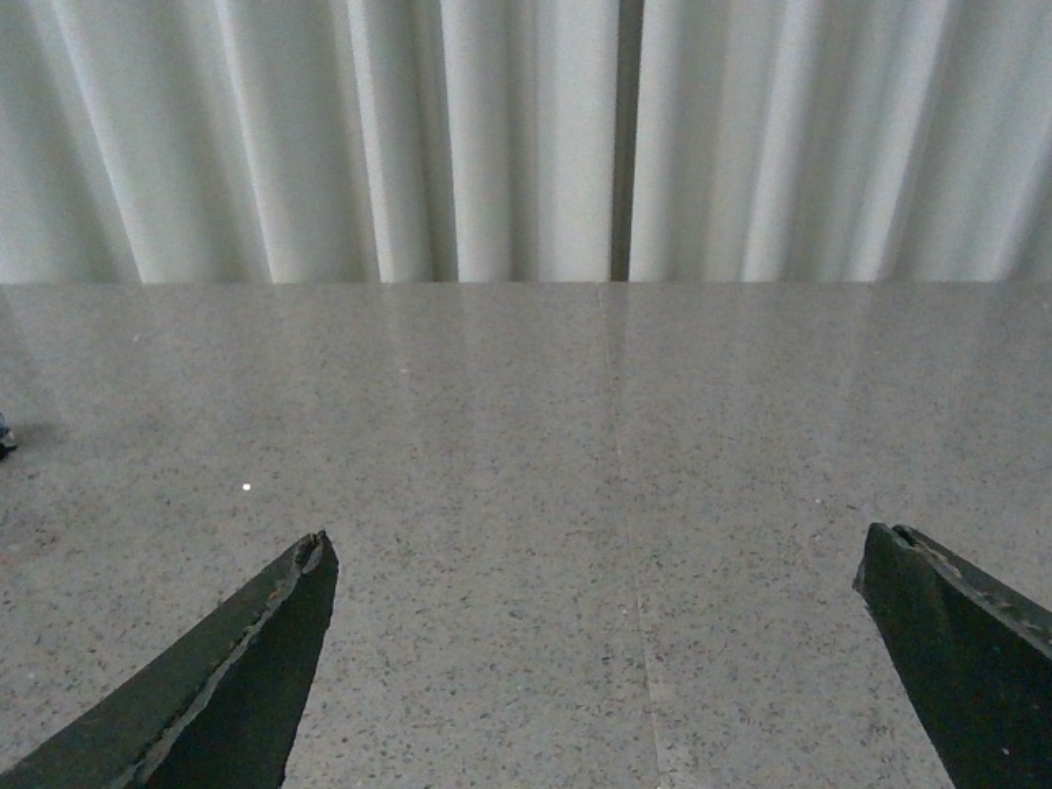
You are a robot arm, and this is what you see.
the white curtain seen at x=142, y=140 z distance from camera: 634 mm
